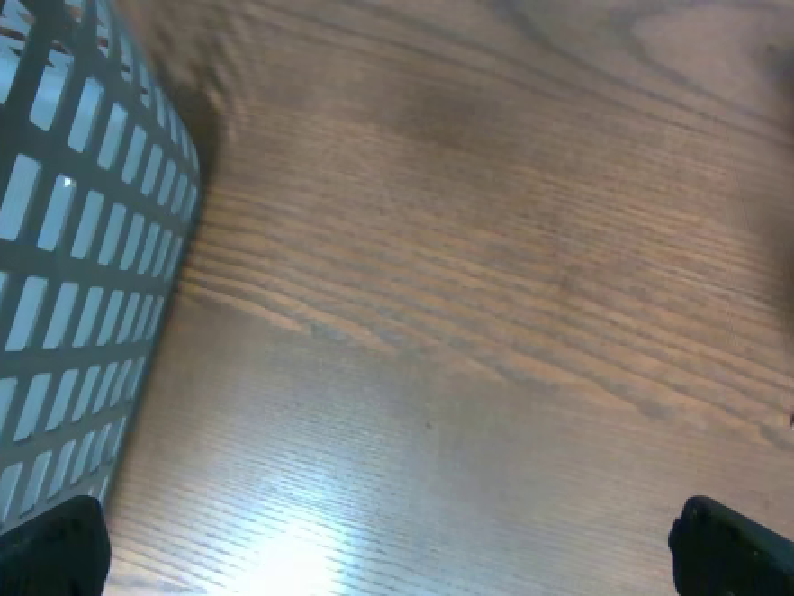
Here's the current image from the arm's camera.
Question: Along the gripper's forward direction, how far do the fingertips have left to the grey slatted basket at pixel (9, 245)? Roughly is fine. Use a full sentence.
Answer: The forward offset of the grey slatted basket at pixel (9, 245) from the gripper's fingertips along the gripper's axis is 10 cm.

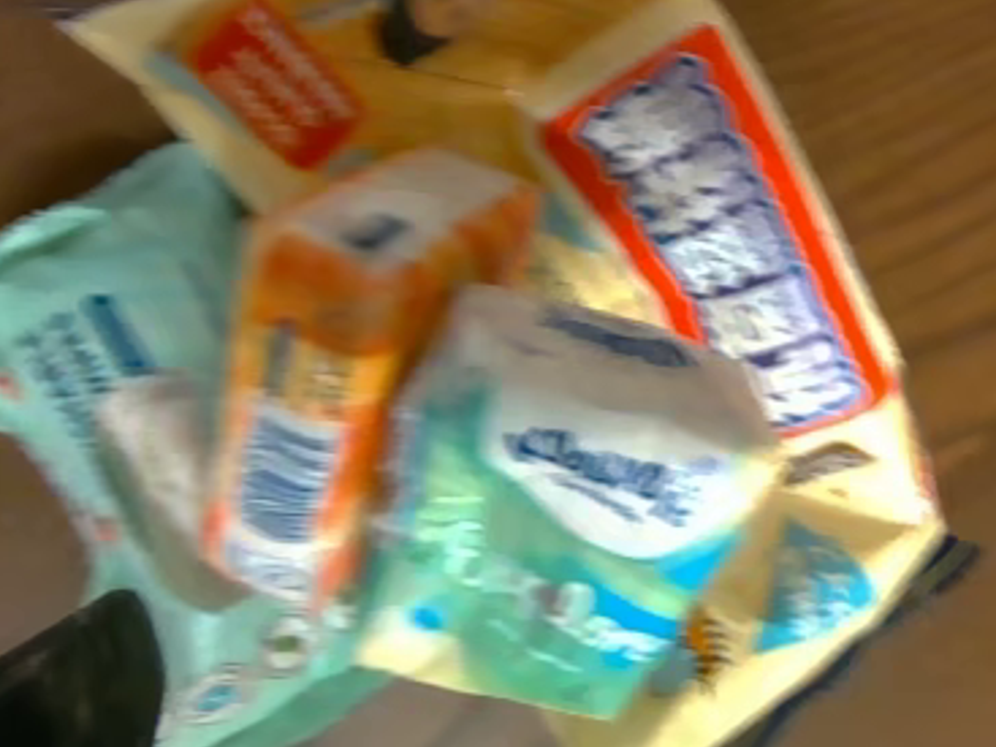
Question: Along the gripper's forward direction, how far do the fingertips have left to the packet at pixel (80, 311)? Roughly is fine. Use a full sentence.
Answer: The forward offset of the packet at pixel (80, 311) from the gripper's fingertips along the gripper's axis is 8 cm.

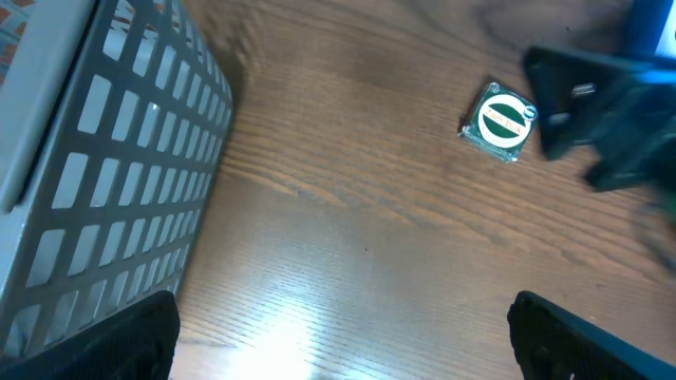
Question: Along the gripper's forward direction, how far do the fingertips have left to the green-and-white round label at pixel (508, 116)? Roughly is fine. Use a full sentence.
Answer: The forward offset of the green-and-white round label at pixel (508, 116) from the gripper's fingertips along the gripper's axis is 29 cm.

